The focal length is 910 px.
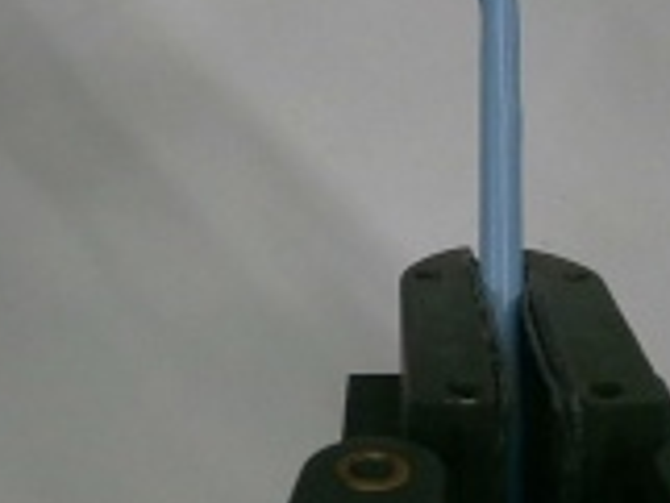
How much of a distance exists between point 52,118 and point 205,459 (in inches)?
2.91

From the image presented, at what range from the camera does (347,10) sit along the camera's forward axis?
17.9cm

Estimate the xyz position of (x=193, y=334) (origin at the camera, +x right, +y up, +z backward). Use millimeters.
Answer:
(-24, -14, -158)

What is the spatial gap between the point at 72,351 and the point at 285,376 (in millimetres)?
38

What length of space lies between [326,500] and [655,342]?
98 millimetres

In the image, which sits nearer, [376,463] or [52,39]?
[376,463]

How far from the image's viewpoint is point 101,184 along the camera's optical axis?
0.172 metres

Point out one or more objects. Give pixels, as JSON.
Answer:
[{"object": "wire", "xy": [493, 85]}]

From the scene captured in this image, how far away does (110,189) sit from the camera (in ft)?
0.563

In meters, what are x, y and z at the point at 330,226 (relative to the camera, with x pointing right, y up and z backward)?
(0.000, 0.004, -0.163)

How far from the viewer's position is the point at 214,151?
0.172 m

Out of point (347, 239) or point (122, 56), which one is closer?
point (347, 239)

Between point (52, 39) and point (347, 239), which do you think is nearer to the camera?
point (347, 239)

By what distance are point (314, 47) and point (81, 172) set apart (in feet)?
0.164

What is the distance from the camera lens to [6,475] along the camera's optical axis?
0.154m

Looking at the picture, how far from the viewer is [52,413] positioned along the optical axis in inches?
6.17

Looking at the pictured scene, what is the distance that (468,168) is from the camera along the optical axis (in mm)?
163

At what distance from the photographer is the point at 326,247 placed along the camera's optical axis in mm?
161
